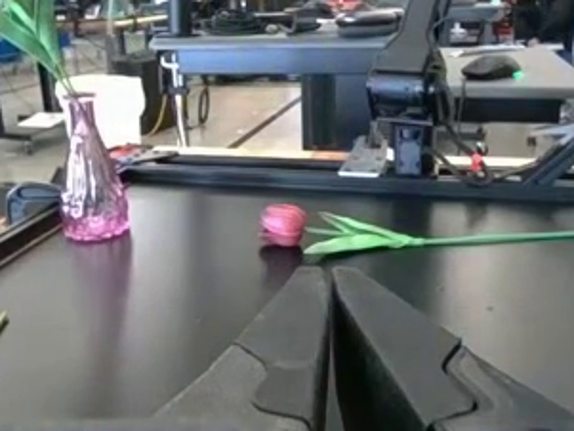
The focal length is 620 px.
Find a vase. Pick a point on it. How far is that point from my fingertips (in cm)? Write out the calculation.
Where the fingertips would meet: pixel (331, 292), depth ~ 11.0 cm
Vase: pixel (92, 189), depth ~ 61.3 cm
Ahead = object depth - fingertip depth = 61.3 - 11.0 = 50.3 cm
Right of the fingertips ~ -19.1 cm
Down from the fingertips ~ -1.4 cm
Total distance = sqrt(ahead**2 + right**2 + down**2) = sqrt(50.3**2 + (-19.1)**2 + (-1.4)**2) = 53.8 cm
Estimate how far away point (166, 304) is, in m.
0.496
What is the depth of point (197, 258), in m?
0.572
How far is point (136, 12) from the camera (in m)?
4.934
